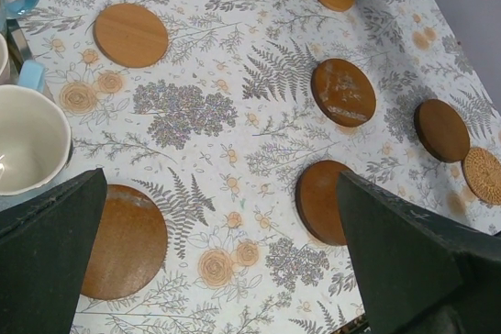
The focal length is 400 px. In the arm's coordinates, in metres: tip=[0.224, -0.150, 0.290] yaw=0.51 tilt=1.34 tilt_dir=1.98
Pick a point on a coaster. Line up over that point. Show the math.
Coaster: at (132, 238)
Where the gripper would land: (113, 262)
Gap right in the picture ≈ 0.015 m
Gap up in the picture ≈ 0.023 m
Picture right, in the arm's axes = (cos(yaw), sin(yaw)) = (cos(0.51), sin(0.51)) = (0.873, 0.488)
Picture up, in the arm's axes = (-sin(yaw), cos(yaw)) = (-0.488, 0.873)
Move = gap right × picture right + gap up × picture up = 0.015 × (0.873, 0.488) + 0.023 × (-0.488, 0.873) = (0.002, 0.027) m
Target = tip + move = (0.224, -0.150) + (0.002, 0.027) = (0.226, -0.123) m
Distance to move = √(0.002² + 0.027²) = 0.027 m
Lined up already (within 0.02 m)? 0.027 ≥ 0.02, so no
